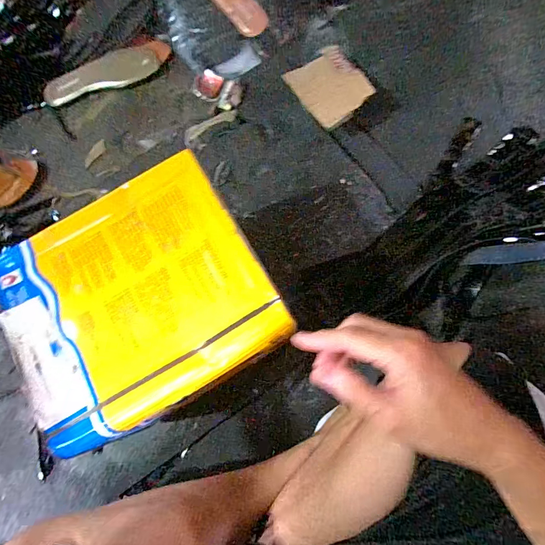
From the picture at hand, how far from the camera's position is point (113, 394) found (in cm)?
33.9

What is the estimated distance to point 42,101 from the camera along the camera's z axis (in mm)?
809

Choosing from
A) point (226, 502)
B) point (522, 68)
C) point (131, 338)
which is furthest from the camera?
point (522, 68)

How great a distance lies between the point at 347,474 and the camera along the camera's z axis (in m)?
0.373

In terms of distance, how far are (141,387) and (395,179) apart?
1.718ft

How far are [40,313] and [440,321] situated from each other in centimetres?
53.3

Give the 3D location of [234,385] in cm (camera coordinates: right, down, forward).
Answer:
(-6.0, 18.1, 56.1)

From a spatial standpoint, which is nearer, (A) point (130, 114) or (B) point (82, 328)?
(B) point (82, 328)

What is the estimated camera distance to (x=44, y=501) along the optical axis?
1.659 ft

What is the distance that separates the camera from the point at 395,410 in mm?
246

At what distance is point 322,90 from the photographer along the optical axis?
0.643m

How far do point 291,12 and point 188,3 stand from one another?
8.66 inches

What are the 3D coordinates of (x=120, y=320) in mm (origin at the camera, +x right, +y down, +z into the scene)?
(-156, 49, 359)

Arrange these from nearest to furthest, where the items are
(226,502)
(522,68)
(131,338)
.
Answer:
(131,338) → (226,502) → (522,68)

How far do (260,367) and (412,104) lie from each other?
579mm

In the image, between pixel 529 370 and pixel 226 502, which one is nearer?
pixel 226 502

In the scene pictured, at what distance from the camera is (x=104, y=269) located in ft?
1.230

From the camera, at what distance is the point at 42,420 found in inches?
13.06

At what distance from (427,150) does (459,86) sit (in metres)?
0.169

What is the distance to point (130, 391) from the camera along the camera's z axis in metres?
0.333

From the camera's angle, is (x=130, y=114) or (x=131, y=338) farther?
(x=130, y=114)

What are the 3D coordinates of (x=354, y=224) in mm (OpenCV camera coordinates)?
(138, -80, 591)

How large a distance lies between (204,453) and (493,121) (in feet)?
2.492
